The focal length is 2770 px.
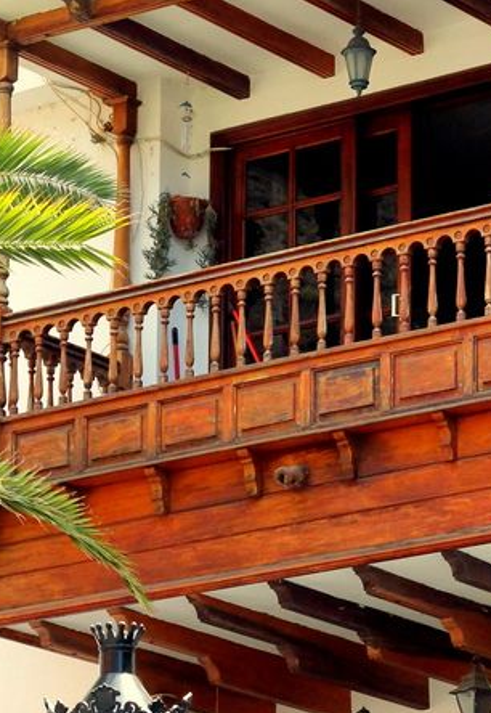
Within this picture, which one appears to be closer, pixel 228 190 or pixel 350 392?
pixel 350 392

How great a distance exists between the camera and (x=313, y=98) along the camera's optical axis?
15.5 metres

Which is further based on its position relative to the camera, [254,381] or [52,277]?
[52,277]

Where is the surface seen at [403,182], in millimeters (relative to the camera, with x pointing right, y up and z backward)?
(856, 942, -15083)

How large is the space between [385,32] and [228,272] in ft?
6.71

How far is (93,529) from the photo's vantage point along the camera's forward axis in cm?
1318

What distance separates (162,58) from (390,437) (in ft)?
11.0

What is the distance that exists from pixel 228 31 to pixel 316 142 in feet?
2.91

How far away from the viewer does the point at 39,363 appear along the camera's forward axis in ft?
47.6

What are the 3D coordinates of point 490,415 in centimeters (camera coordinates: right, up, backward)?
(112, -27, -1263)

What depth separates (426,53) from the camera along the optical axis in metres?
15.2

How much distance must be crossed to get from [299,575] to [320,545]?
8.5 inches

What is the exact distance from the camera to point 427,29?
1514 centimetres

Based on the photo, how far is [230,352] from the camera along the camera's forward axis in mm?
15134

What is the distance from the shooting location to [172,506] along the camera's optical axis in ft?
44.5

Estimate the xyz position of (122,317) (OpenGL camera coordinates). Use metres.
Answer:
(-0.67, 0.21, -15.13)

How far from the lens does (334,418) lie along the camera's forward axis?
42.6 feet

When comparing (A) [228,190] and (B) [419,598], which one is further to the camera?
(A) [228,190]

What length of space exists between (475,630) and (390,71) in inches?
131

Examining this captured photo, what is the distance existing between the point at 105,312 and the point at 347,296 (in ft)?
5.34

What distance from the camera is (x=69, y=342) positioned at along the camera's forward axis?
14823 millimetres
